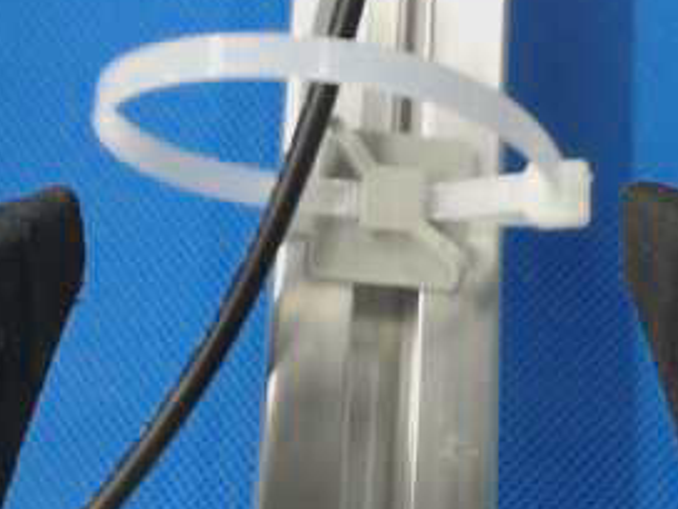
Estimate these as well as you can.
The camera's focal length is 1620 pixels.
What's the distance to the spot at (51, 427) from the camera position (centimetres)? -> Its depth is about 22.7 cm.
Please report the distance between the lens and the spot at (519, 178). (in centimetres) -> Depth: 19.8 cm.
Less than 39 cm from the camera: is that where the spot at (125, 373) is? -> Yes
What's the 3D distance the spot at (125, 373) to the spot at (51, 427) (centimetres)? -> Around 1.3 cm.
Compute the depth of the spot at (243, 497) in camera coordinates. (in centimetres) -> 22.5 cm from the camera.
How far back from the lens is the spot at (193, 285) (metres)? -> 0.233 m from the camera.
